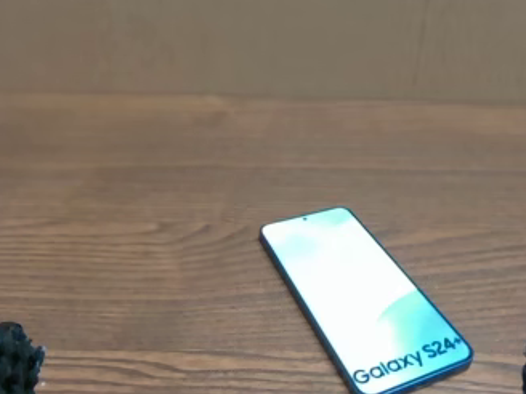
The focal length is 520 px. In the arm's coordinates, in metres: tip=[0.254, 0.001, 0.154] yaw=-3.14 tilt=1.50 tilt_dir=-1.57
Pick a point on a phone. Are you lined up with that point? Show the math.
Phone: at (393, 343)
Where the gripper would land if lowered straight down: below the image
Gap right in the image: about 0.068 m
Gap up in the image: about 0.140 m
Image right, in the arm's axes = (cos(yaw), sin(yaw)) = (cos(-3.14), sin(-3.14)) = (-1.000, -0.002)
Image up, in the arm's axes = (-sin(yaw), cos(yaw)) = (0.002, -1.000)
Move = gap right * image right + gap up * image up = 0.068 * (-1.000, -0.002) + 0.140 * (0.002, -1.000) = (-0.068, -0.140) m
Target = tip + move = (0.254, 0.001) + (-0.068, -0.140) = (0.186, -0.139) m
Distance to move = sqrt((-0.068)^2 + (-0.140)^2) = 0.156 m
Lined up (within 0.02 m)? 0.156 >= 0.02, so no
